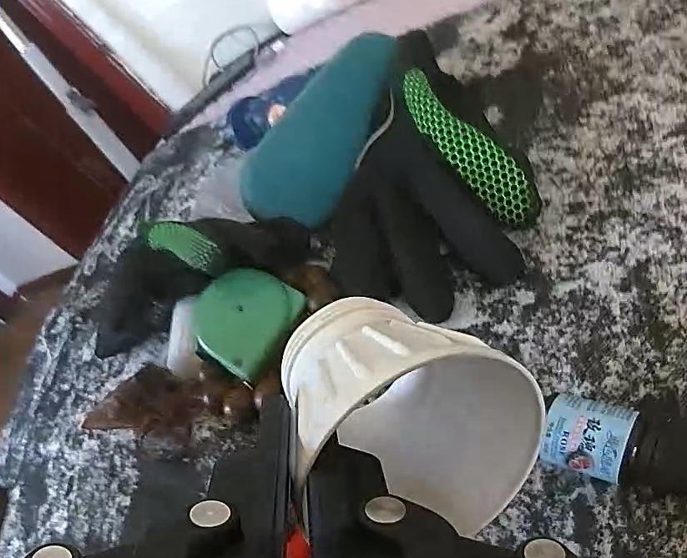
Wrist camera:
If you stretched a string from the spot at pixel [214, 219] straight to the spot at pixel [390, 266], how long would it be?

~114 mm

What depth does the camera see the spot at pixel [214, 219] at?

~299 mm

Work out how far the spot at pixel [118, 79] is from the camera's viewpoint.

~872 mm

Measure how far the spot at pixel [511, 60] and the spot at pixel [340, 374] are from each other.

~290 mm

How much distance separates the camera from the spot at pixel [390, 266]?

~252 mm

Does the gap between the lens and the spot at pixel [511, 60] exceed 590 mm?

no

